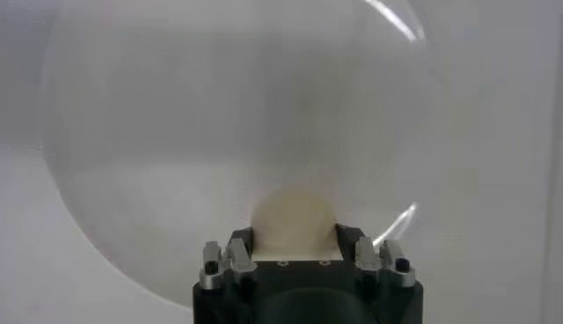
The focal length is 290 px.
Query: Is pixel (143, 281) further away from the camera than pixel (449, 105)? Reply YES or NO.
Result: NO
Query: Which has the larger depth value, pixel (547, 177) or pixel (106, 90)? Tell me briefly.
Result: My answer is pixel (547, 177).
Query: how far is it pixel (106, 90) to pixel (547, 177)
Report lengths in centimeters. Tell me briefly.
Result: Straight line: 45.4 cm.
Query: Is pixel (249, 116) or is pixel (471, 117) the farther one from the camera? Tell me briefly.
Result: The farther one is pixel (471, 117).
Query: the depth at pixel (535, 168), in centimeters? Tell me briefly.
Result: Close to 32.3 cm.
